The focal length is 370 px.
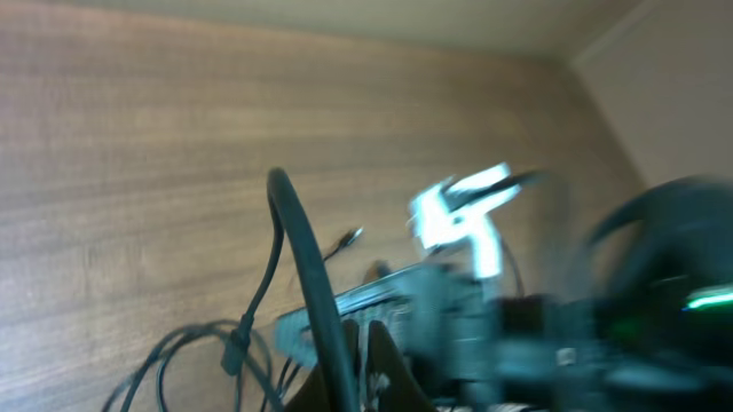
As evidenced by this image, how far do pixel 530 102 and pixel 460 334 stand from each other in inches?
25.84

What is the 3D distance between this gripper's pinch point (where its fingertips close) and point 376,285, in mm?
78

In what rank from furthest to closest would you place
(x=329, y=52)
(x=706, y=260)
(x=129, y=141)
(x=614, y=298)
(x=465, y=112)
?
(x=465, y=112) → (x=329, y=52) → (x=129, y=141) → (x=614, y=298) → (x=706, y=260)

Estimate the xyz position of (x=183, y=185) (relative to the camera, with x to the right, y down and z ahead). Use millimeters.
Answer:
(-181, -21, 365)

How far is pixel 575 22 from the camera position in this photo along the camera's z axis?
2.459ft

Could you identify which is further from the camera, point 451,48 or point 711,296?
point 451,48

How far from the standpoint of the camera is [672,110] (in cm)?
71.8

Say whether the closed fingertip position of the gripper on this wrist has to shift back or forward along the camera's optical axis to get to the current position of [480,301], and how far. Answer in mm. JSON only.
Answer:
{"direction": "forward", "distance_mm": 77}

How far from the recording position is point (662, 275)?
0.14m

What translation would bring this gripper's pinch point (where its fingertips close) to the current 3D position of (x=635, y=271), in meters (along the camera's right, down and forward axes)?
(0.111, -0.007, 0.056)

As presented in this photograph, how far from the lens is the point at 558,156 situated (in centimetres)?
66.6

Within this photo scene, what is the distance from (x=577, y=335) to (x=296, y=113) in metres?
0.38

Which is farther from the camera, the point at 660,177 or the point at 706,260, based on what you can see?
the point at 660,177

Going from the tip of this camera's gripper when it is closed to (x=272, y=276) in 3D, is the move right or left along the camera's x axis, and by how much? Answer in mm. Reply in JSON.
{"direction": "left", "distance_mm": 92}

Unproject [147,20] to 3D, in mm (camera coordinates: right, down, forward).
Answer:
(-257, -218, 429)

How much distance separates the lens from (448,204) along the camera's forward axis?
0.710 ft

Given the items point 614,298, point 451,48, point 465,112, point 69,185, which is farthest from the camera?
point 451,48

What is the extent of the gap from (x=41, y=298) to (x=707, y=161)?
0.98 meters

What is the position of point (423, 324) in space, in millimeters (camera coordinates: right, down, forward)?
(25, 52, 164)

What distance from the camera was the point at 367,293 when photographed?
171 mm

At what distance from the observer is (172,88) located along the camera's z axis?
0.41m

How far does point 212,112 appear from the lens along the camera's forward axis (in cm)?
41.3

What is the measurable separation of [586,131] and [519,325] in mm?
705

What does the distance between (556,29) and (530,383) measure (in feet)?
2.57

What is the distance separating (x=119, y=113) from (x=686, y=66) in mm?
929

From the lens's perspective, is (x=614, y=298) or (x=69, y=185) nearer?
(x=614, y=298)

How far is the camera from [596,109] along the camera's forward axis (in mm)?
811
